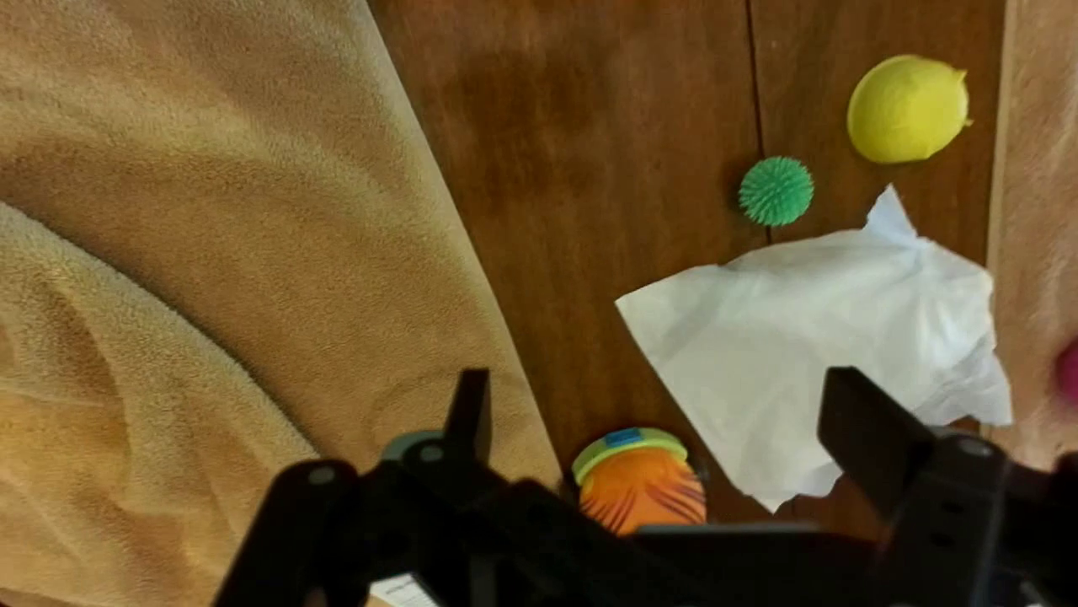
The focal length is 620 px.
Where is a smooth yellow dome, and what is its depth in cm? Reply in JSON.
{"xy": [908, 110], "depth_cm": 33.7}
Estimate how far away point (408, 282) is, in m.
0.360
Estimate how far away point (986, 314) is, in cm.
36.7
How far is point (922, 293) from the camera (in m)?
0.361
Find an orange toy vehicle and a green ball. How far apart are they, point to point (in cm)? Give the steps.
Orange toy vehicle: at (639, 493), depth: about 36.3 cm
Green ball: at (776, 192), depth: about 34.3 cm
Difference across the image: about 18.7 cm
Depth difference = 36.3 - 34.3 = 2.0 cm
Distance = sqrt(difference across the image^2 + depth difference^2) = sqrt(18.7^2 + 2.0^2) = 18.8 cm
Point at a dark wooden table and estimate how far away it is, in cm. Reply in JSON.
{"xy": [540, 168], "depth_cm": 35.2}
